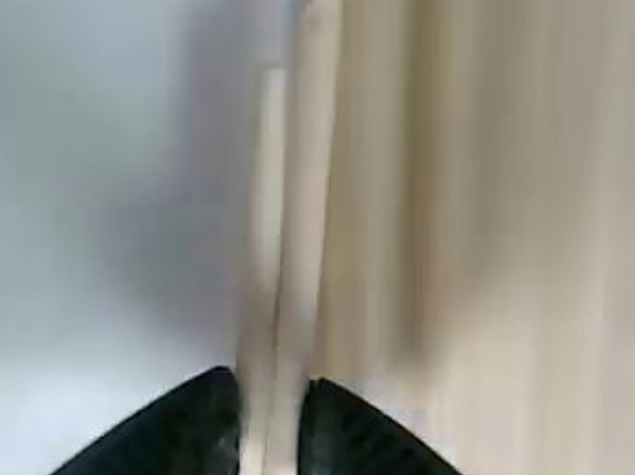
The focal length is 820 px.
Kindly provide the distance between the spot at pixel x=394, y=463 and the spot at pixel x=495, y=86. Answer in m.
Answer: around 0.060 meters
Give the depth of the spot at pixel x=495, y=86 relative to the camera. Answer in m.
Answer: around 0.131 meters
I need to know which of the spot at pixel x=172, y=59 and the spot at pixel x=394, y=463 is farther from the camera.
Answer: the spot at pixel x=172, y=59
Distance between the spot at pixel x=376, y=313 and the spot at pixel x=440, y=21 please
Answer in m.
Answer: around 0.048 meters
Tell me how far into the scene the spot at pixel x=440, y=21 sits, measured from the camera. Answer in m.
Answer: around 0.127 meters
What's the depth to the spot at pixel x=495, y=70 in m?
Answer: around 0.130 meters
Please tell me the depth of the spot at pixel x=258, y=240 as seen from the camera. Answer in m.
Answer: around 0.133 meters
